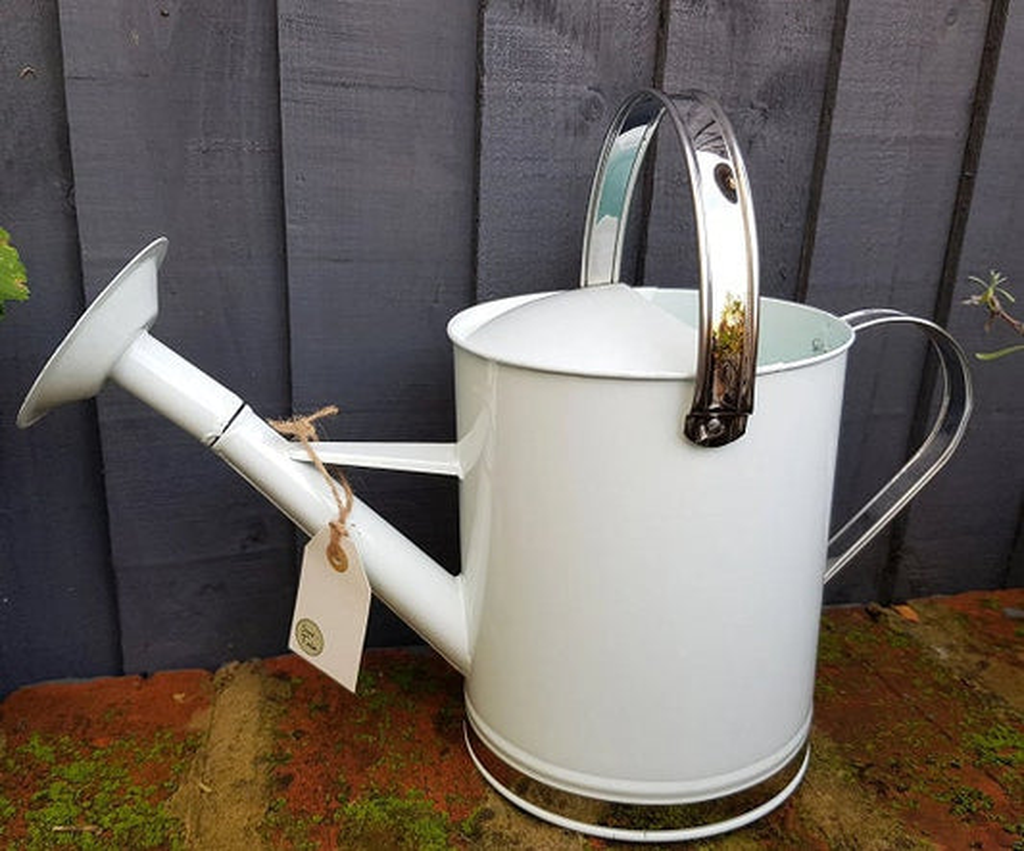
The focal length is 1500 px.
What depth does the camera see the hang tag at x=331, y=611 at?
=> 64.0 centimeters.
which is deeper the sprig of vine at x=996, y=310 or the white watering can
=> The sprig of vine.
Find the distance between the point at x=750, y=661 and the camera.
=> 62.5 centimeters.
Give me the depth of the watering can spout.
=> 62.0 centimeters.
Tell me how far into the scene the point at x=218, y=356 sits, measured from the camera.
=> 71.6 centimeters.
Say the depth of the point at x=89, y=588.
=> 74.5 centimeters.
Report the depth value at the point at x=836, y=707.
=> 73.5 centimeters.
